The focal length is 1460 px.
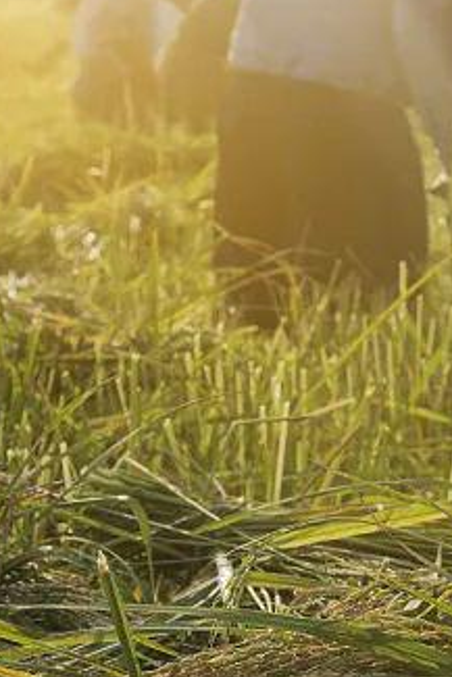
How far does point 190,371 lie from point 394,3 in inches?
57.4

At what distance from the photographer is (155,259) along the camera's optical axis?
2.51 metres

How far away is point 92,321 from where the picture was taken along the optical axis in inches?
96.6

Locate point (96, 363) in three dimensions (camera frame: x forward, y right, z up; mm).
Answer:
(2149, -190, -37)

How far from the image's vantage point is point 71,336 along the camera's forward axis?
7.64 feet

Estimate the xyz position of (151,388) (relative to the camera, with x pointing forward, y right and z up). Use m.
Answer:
(2.27, -0.12, -0.08)

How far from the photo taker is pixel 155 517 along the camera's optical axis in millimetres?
1549

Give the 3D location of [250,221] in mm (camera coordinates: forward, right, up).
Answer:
(3526, 60, 282)

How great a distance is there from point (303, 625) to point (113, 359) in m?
1.36

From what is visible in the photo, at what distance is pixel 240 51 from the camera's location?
3.55 m

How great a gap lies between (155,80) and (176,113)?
3.06 ft

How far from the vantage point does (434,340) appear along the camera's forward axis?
2417 mm

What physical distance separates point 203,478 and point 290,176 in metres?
1.81

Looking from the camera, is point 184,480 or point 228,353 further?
point 228,353

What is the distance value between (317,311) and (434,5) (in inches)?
40.9

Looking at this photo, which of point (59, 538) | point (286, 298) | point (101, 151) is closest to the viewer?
point (59, 538)

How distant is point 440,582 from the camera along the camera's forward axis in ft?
3.69

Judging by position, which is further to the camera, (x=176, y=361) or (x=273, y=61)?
(x=273, y=61)

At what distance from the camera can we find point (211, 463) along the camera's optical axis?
1.84m

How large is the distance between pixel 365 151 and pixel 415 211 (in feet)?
0.65

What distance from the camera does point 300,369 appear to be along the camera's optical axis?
2199 mm

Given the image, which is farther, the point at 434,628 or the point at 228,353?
the point at 228,353

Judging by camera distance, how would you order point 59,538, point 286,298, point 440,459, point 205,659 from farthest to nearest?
1. point 286,298
2. point 440,459
3. point 59,538
4. point 205,659
